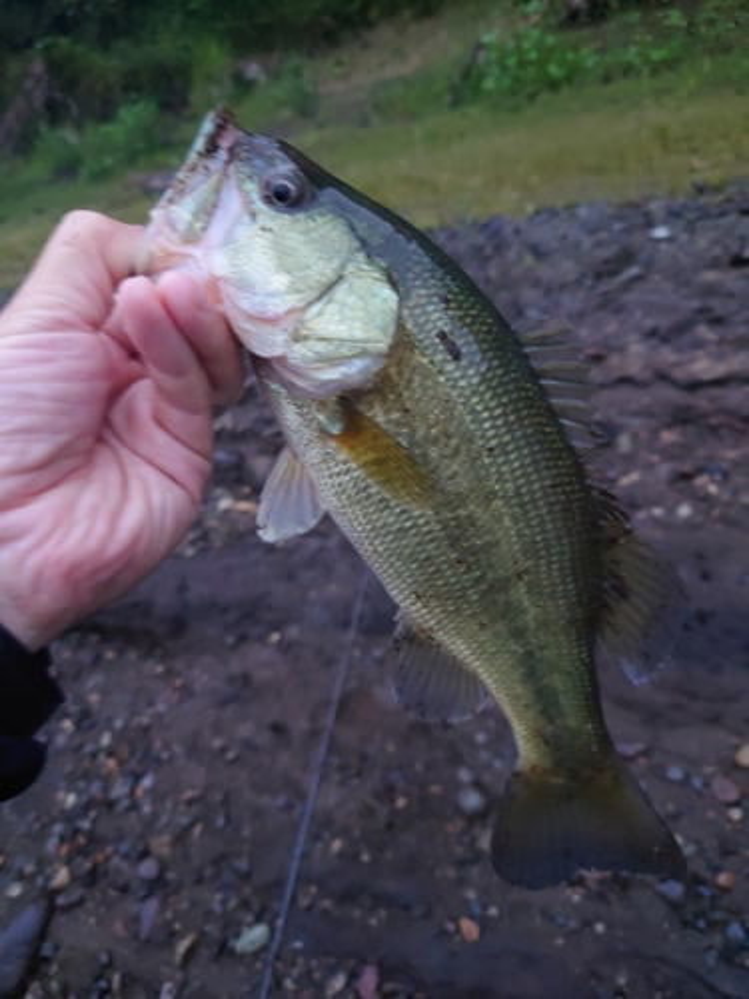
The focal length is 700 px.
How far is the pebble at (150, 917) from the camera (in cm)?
36.6
